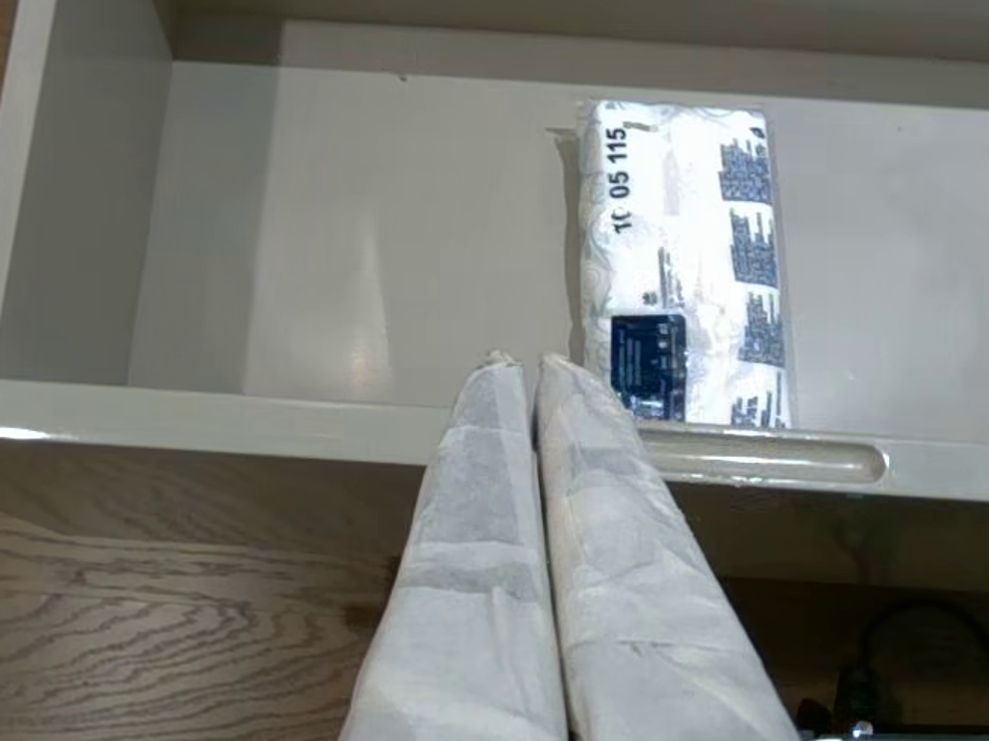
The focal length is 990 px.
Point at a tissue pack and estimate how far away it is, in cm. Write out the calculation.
Location: (682, 260)
Opposite edges: (580, 268), (780, 261)
Size in the image = sqrt((780 - 580)^2 + (268 - 261)^2) = 200 px
Physical size: about 10.1 cm
Distance = focal length * physical size / size in the image = 990 * 10.1 / 200 = 50.0 cm
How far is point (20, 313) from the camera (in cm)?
37.8
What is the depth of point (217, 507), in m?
0.404
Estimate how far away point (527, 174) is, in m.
0.551
